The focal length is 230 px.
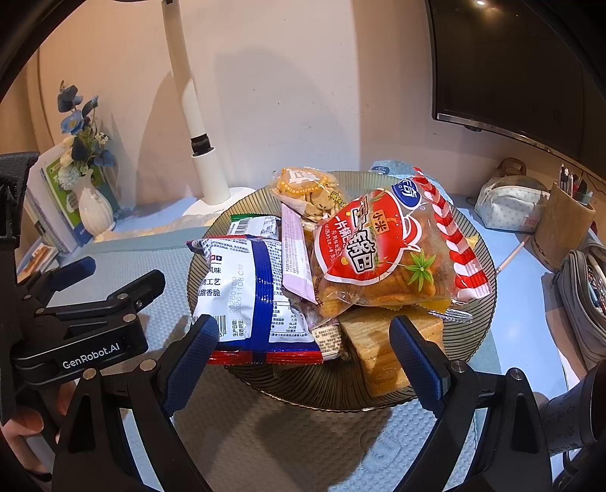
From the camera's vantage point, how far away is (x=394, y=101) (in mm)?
305

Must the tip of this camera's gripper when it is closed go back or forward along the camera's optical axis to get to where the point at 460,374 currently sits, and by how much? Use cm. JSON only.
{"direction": "back", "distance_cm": 6.9}

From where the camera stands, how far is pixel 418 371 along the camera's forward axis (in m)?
0.075

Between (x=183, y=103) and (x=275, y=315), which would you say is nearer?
(x=275, y=315)

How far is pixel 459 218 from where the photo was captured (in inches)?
8.44

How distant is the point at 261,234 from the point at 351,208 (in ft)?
0.294

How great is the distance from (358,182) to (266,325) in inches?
8.85

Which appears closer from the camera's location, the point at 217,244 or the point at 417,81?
the point at 217,244

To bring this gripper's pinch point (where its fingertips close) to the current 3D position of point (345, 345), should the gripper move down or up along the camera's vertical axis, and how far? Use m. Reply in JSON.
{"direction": "down", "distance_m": 0.033}

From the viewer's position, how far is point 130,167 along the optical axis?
1.547 ft

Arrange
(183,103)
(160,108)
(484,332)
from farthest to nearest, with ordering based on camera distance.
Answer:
(160,108)
(183,103)
(484,332)

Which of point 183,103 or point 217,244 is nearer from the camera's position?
point 217,244

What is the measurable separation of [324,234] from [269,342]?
0.300 ft

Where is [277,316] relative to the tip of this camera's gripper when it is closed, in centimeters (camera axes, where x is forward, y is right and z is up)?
(1.5, -1.6, -0.3)

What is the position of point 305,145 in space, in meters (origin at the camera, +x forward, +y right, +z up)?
(0.391, 0.008, 0.194)

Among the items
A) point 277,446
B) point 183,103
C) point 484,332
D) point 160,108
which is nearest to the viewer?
point 484,332

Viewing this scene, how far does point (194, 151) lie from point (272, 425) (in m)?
0.419

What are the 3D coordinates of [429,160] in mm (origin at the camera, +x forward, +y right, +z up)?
(357, 234, 170)

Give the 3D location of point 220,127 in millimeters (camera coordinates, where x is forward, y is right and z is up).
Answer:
(385, -156, 243)

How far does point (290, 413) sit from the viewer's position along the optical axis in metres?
0.166

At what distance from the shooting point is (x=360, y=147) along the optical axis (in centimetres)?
37.3

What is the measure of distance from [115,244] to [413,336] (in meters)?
0.548

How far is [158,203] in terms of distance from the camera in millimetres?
526

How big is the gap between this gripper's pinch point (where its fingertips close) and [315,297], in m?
0.031

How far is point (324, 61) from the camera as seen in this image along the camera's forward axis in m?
0.280

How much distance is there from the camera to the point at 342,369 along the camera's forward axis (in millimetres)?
166

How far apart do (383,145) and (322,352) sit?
1.159 ft
